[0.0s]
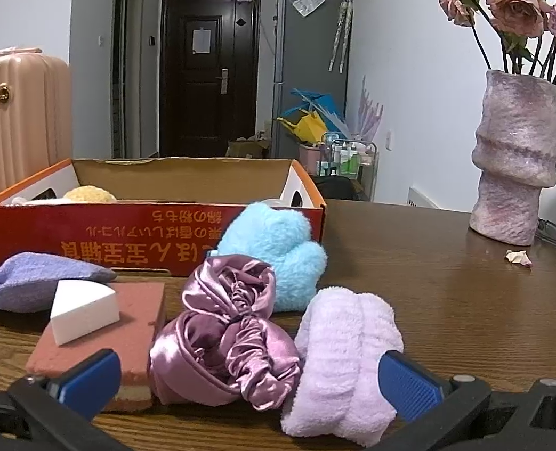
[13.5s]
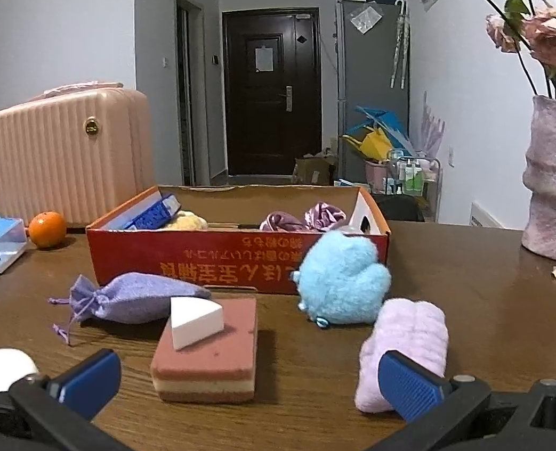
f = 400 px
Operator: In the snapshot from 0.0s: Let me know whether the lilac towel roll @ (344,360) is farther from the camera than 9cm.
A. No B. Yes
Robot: B.
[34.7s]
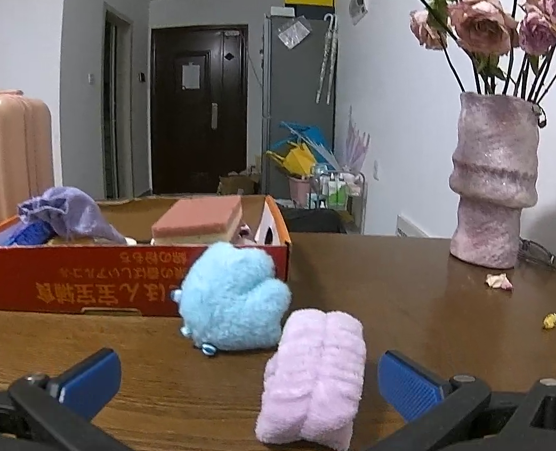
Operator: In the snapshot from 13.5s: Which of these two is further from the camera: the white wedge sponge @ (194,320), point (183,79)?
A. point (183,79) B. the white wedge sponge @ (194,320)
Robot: A.
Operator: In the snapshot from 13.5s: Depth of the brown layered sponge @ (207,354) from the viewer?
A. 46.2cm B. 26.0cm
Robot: B.
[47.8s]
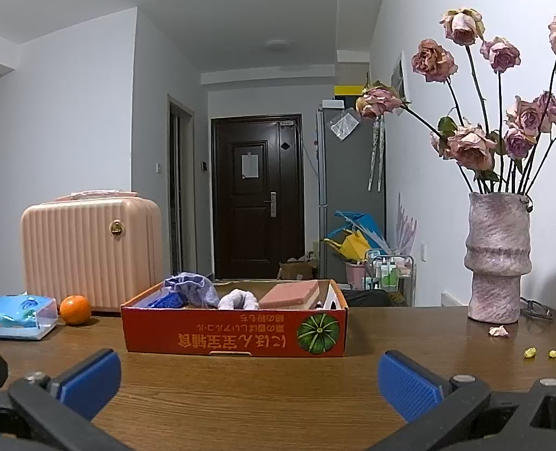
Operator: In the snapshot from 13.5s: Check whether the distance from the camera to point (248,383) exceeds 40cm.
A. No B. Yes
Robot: A.
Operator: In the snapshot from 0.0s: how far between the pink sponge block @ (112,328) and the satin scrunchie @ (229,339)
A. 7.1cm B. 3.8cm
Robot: A.
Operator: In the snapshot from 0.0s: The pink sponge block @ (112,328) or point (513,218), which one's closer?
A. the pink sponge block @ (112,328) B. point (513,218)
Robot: A.
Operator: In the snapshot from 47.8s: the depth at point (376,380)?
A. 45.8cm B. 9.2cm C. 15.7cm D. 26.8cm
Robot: A.
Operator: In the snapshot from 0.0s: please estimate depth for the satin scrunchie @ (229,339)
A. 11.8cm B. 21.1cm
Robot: B.
